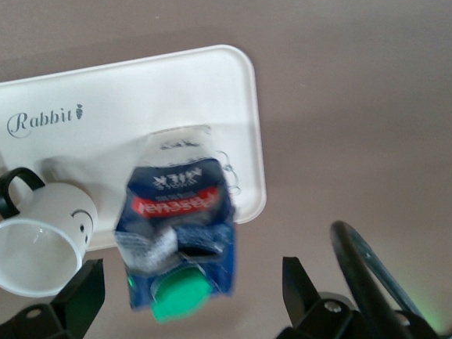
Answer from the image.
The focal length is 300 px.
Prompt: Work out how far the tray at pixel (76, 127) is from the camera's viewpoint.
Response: 338 mm.

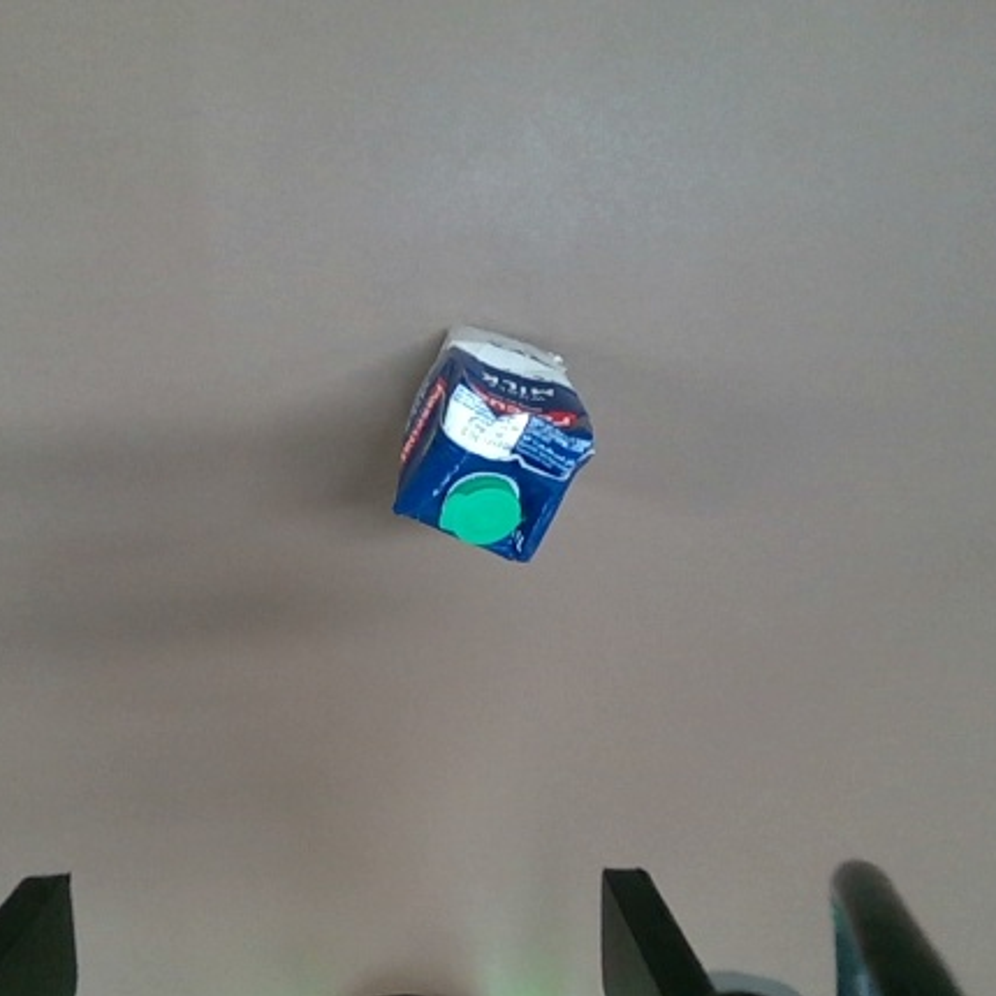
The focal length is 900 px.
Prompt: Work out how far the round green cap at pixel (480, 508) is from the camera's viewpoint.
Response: 380 mm.

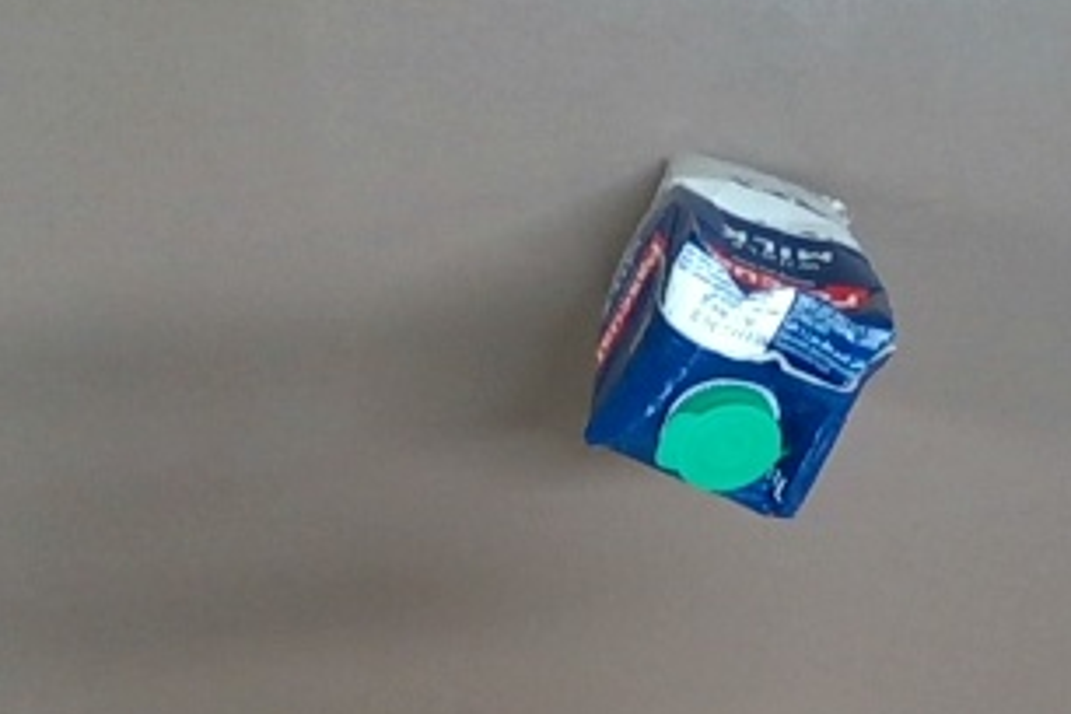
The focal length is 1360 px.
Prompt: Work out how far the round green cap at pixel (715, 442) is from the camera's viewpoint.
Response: 374 mm.

